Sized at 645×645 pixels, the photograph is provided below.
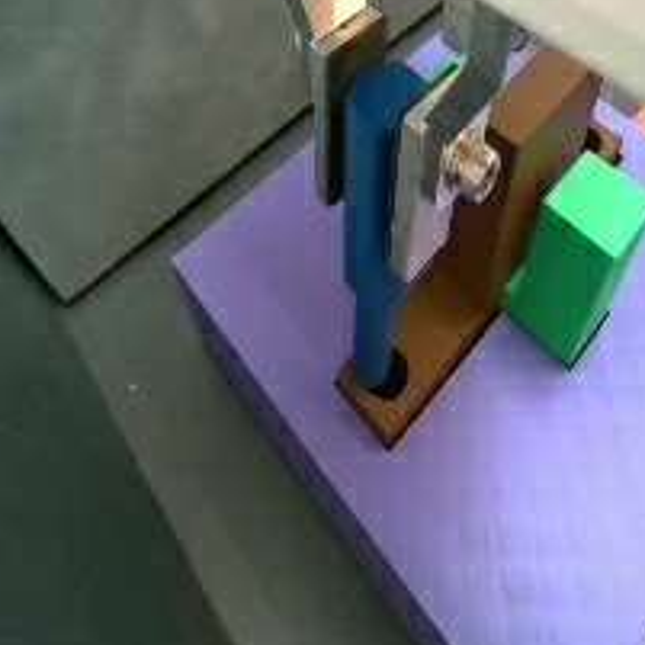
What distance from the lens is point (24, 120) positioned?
300 millimetres

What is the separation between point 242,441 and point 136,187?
14.9cm

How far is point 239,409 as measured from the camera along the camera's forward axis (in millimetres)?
279

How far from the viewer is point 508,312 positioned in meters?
0.224

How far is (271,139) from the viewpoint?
1.226 feet

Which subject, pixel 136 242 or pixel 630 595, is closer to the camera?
pixel 630 595

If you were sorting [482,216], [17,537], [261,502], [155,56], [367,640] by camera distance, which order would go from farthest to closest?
1. [155,56]
2. [261,502]
3. [367,640]
4. [482,216]
5. [17,537]

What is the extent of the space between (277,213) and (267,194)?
13 mm

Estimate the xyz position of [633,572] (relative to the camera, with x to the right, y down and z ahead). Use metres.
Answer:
(0.110, 0.067, 0.172)

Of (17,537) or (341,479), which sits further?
(341,479)

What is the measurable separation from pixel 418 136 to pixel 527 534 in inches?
4.97

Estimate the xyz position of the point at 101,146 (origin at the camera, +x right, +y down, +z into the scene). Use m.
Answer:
(-0.138, -0.083, 0.318)

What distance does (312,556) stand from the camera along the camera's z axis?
0.240 metres

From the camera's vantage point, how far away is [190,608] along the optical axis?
0.721 feet

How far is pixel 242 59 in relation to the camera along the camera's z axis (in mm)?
353

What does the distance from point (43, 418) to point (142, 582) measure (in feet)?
0.228

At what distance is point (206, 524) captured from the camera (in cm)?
25.2

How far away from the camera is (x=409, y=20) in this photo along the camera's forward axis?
40.9 cm

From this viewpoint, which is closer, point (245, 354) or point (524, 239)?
point (524, 239)

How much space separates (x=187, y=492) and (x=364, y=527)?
0.359 feet

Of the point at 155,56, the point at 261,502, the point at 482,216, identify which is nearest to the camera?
the point at 482,216

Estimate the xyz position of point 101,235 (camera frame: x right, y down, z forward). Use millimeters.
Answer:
(-139, -41, 322)

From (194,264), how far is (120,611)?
0.124 meters
